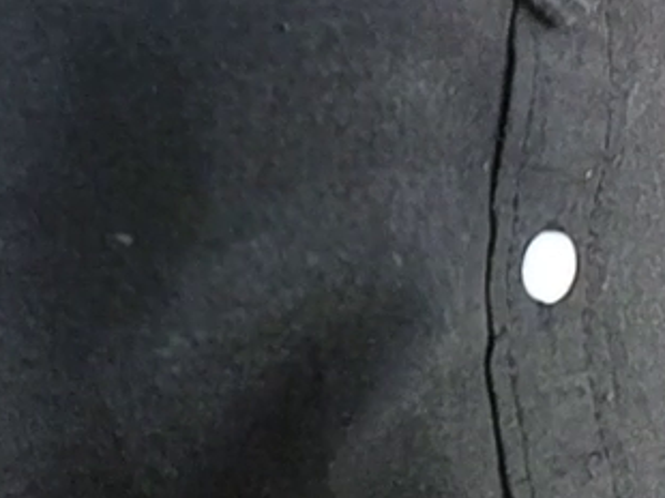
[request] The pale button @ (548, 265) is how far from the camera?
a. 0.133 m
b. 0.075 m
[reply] a. 0.133 m
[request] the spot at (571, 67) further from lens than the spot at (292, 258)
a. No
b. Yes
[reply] b. Yes
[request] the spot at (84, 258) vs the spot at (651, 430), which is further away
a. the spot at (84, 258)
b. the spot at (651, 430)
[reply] b. the spot at (651, 430)
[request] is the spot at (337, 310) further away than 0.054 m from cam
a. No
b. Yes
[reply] b. Yes
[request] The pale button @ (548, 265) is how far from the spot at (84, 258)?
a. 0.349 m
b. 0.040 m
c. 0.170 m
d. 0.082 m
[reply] d. 0.082 m
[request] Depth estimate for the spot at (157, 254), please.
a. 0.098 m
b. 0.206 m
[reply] a. 0.098 m
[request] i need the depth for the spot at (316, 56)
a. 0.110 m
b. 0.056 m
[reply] a. 0.110 m
